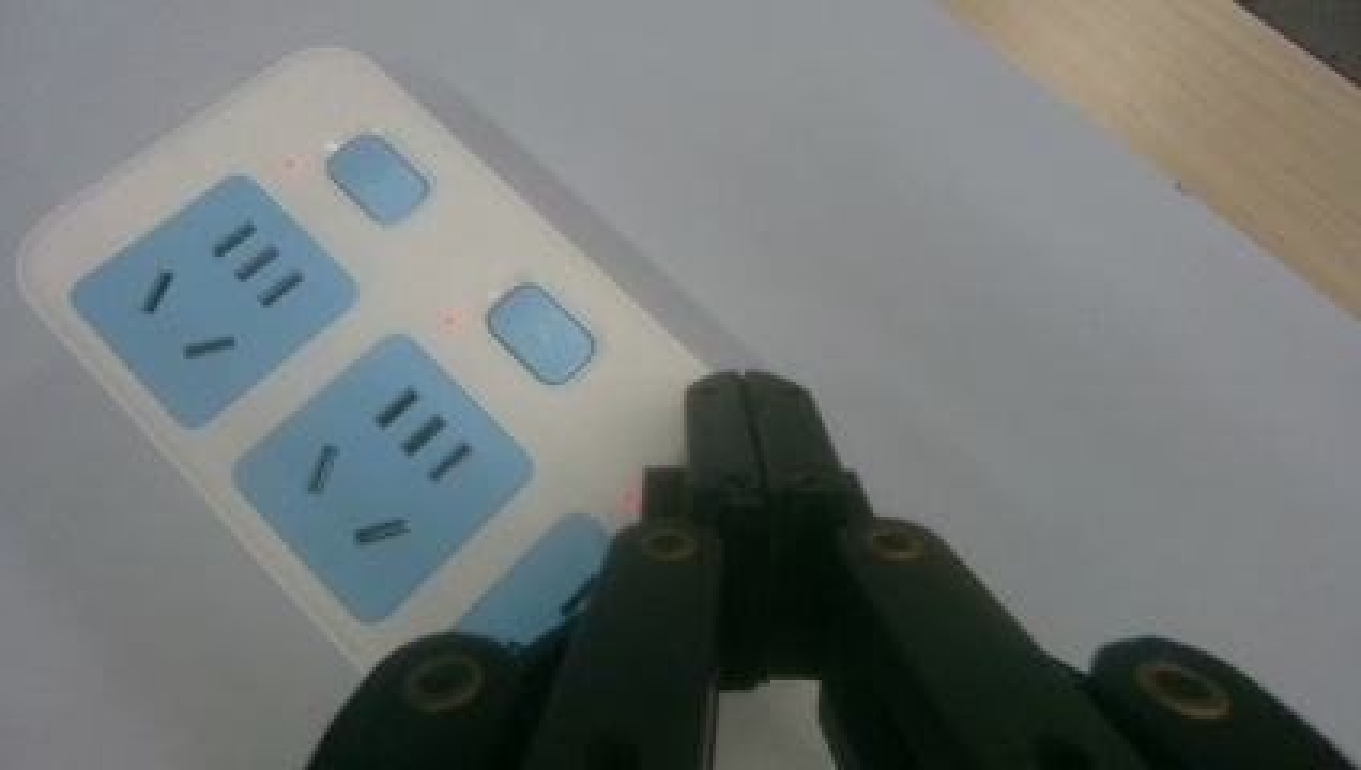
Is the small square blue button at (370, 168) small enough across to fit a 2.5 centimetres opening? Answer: Yes
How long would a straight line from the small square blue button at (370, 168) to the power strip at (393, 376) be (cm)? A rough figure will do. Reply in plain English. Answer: Close to 4 centimetres.
